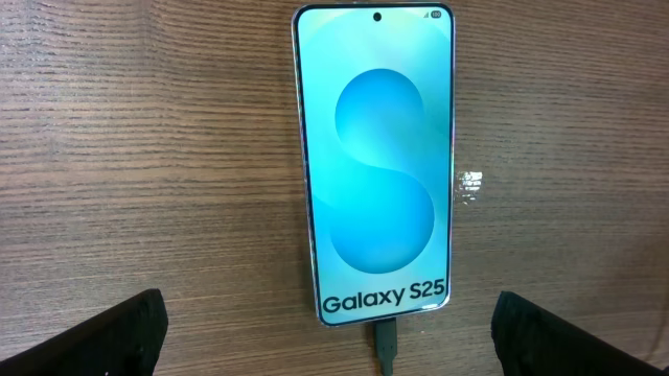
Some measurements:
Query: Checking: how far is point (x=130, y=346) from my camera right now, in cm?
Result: Roughly 7.8 cm.
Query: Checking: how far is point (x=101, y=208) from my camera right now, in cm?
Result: Roughly 14.0 cm.
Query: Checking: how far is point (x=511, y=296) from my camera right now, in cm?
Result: Roughly 8.9 cm.
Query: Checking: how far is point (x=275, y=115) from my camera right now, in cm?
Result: Roughly 14.7 cm.
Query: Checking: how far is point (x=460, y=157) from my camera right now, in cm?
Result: Roughly 17.1 cm.
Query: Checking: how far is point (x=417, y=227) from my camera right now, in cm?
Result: Roughly 16.4 cm.
